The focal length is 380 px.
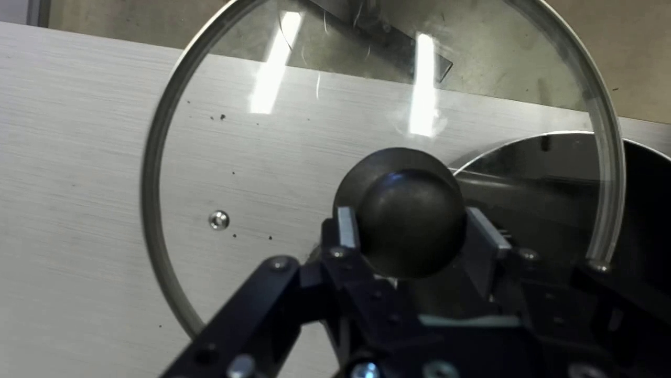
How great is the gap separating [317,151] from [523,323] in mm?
327

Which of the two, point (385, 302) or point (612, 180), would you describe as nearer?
point (385, 302)

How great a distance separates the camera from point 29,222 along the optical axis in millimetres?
443

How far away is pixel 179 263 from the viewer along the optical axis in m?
0.427

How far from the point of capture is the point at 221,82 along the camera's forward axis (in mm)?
413

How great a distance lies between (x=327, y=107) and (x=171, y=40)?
124.0cm

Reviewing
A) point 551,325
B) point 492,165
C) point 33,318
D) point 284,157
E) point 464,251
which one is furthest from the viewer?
point 33,318

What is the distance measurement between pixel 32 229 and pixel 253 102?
29.8 cm

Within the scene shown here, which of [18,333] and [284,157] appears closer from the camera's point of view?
[284,157]

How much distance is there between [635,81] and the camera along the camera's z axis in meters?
1.208

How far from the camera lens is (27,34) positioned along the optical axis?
0.432 m

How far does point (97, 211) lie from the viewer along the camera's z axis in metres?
0.433

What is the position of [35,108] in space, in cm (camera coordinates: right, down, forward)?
(-33.9, -9.2, 43.5)

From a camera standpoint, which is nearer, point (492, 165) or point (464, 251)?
point (464, 251)

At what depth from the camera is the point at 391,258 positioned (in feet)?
0.514

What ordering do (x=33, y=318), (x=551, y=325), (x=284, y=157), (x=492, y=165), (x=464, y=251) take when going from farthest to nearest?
(x=33, y=318)
(x=284, y=157)
(x=492, y=165)
(x=464, y=251)
(x=551, y=325)

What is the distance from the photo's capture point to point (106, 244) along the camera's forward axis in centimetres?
43.5

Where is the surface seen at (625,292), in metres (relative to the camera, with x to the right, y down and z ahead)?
(0.080, 0.028, 0.106)

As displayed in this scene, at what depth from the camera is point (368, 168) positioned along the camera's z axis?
0.171 meters

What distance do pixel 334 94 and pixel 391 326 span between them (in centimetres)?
34.1

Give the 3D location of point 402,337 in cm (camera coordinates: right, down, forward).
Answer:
(1.4, 3.2, 8.3)

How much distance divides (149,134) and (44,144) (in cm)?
33.9

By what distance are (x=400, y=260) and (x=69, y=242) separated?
436 mm
